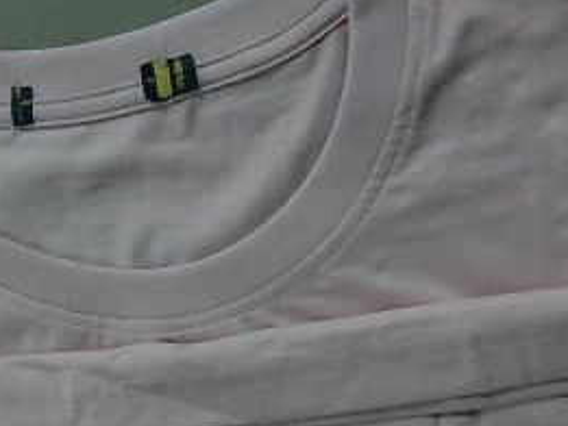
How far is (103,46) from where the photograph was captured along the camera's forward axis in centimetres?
31.8

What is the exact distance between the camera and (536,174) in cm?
29.3

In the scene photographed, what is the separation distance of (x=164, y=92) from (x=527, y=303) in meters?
0.12

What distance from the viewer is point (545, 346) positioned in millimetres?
293

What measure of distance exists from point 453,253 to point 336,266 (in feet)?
0.11

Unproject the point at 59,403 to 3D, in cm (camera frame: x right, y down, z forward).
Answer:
(-7.4, 6.3, 32.5)

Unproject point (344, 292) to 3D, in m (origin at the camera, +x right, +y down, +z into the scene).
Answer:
(0.018, 0.024, 0.306)

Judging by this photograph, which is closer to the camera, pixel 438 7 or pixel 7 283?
pixel 438 7

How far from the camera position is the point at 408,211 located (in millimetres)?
300

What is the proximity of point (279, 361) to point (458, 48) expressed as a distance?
0.346 ft

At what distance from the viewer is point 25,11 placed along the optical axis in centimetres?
32.3

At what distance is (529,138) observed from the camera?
29.3 cm

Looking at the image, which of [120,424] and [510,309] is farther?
[120,424]

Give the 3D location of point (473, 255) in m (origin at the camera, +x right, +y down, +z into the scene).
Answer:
(0.054, 0.013, 0.298)

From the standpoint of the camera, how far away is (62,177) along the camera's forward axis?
1.060 feet

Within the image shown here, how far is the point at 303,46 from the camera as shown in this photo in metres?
0.30

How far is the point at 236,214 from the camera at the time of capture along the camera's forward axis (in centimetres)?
31.1

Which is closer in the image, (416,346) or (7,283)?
(416,346)

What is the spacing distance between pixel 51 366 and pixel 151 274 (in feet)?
0.15

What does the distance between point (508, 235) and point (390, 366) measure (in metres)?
0.05

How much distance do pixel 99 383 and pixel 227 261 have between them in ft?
0.20
